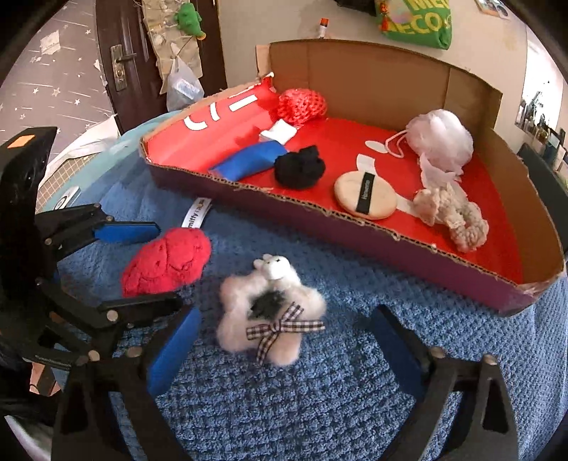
> please estimate depth for the spot at (301, 427)
a: 47 millimeters
b: 79 millimeters
c: 224 millimeters
d: 133 millimeters
b: 79 millimeters
> Relative to the camera, is the spot at (361, 211) farther off than the spot at (183, 308)?
a: No
b: Yes
b: Yes
> Find the real distance, not the image one, between the spot at (426, 356) and the spot at (183, 308).
a: 162 millimeters
b: 108 millimeters
b: 108 millimeters
> I need to know which of the spot at (251, 189) and the spot at (169, 120) is farther from the camera.
a: the spot at (251, 189)
b: the spot at (169, 120)
b: the spot at (169, 120)
> Tell me how far into the scene the spot at (426, 356) sits, measured from the camera.
a: 60 millimeters
b: 39 millimeters
a: 60 millimeters
> how far apart the spot at (198, 291) and the spot at (169, 120)
a: 897 millimeters
b: 187 millimeters
c: 1964 millimeters
d: 410 millimeters
b: 187 millimeters
> If I drew a straight line from the spot at (301, 427) to the spot at (251, 189), how long would it be?
a: 132 millimeters
b: 202 millimeters
a: 132 millimeters
> How far into the scene is the spot at (198, 291), counting from the camera?
a: 130 millimeters
b: 61 millimeters
a: 130 millimeters
